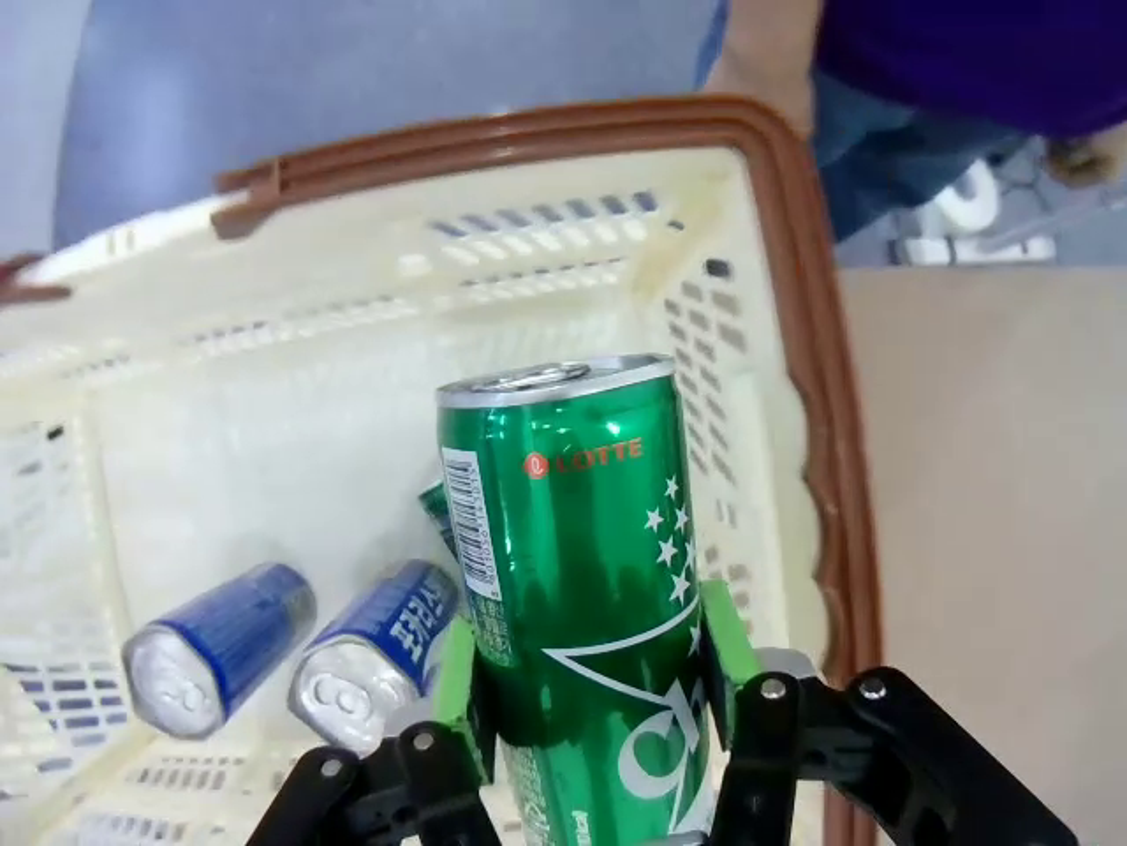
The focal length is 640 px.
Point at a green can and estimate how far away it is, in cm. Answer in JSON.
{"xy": [589, 584], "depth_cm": 10.6}
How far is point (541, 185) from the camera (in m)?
0.17
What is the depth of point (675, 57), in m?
1.23
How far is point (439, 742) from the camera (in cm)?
9.6
